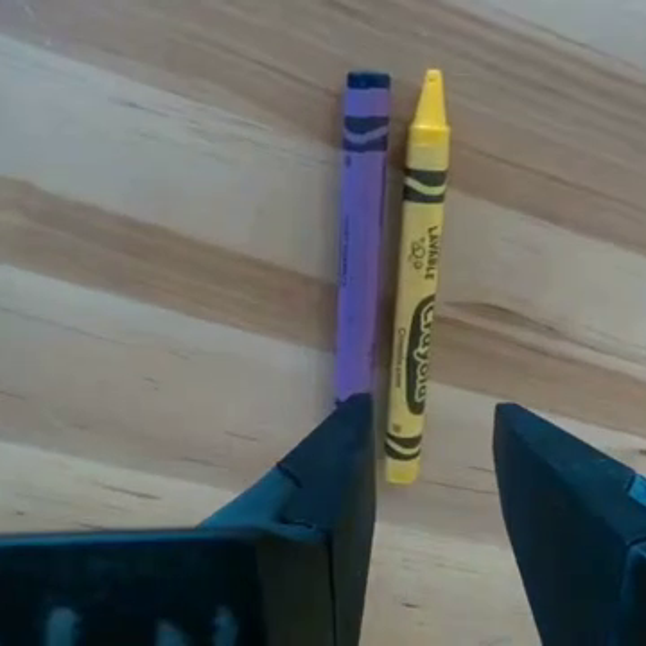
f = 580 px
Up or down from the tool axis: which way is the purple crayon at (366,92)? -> up
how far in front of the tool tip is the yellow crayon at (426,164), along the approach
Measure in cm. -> approximately 2.2 centimetres
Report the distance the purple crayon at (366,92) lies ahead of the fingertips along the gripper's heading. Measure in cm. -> approximately 2.2 centimetres
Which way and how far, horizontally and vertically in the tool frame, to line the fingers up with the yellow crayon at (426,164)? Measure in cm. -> 0.4 centimetres to the left; 4.5 centimetres up
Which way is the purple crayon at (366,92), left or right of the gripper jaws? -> left
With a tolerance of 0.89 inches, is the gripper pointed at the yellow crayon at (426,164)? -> nope
